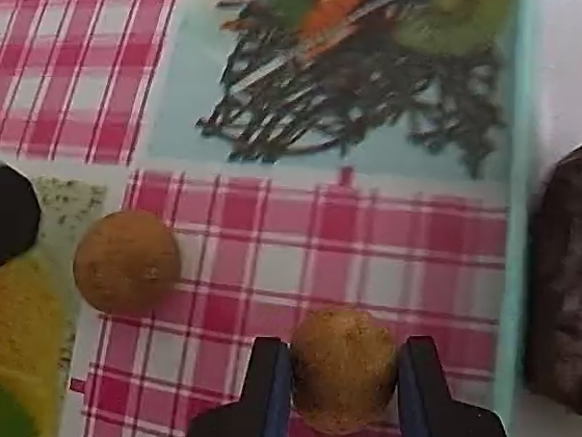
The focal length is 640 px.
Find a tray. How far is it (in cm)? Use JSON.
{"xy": [532, 207], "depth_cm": 12.6}
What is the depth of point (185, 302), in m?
0.157
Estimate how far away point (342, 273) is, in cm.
15.1
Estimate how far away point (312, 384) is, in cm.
11.7
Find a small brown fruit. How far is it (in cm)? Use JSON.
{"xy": [345, 381], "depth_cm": 11.6}
